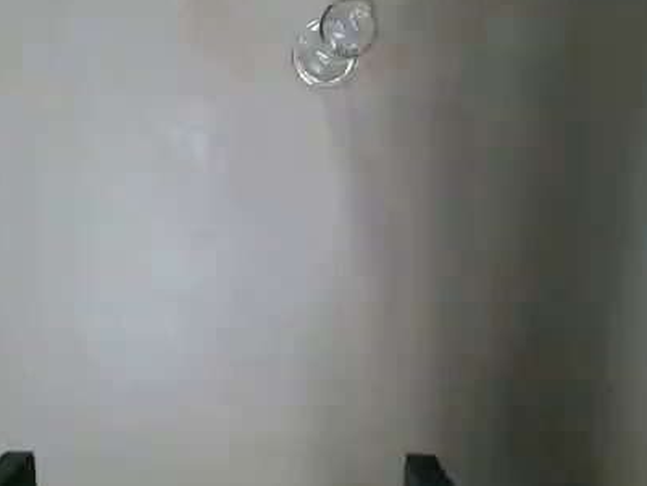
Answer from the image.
The camera is separated from pixel x=478, y=25 by 56.9 cm.
The depth of pixel x=191, y=309 is 61.3 cm.
In this image, the depth of pixel x=20, y=331 is roughly 60.7 cm.
The actual distance between pixel x=20, y=331 and pixel x=478, y=25 is close to 52.6 cm.
